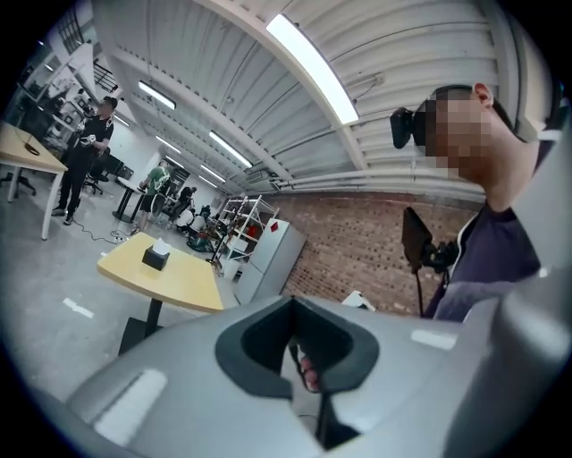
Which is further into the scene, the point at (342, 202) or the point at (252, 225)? The point at (252, 225)
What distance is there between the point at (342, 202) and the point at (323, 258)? ~1.02 meters
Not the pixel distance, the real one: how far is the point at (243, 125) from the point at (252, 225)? ~2.34 meters
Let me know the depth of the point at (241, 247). ~3.04 meters
